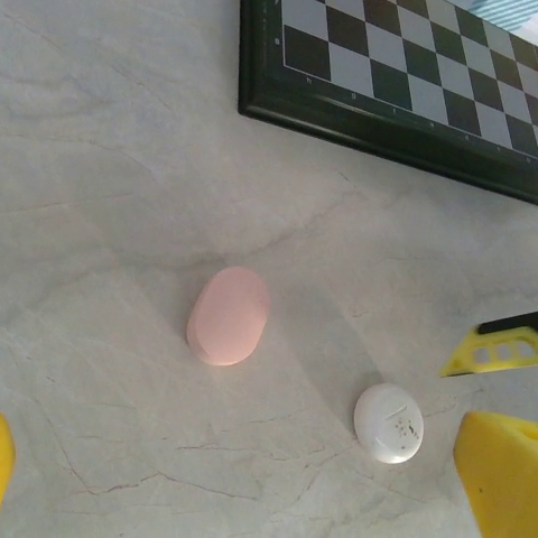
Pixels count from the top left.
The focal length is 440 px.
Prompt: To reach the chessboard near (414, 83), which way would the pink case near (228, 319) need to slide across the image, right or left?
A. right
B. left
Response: A

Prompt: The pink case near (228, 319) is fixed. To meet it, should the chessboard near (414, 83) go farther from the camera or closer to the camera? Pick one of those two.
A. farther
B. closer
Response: B

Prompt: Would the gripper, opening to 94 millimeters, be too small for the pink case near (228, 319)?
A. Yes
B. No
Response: B

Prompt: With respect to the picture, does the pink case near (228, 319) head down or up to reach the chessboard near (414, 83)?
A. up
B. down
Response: A

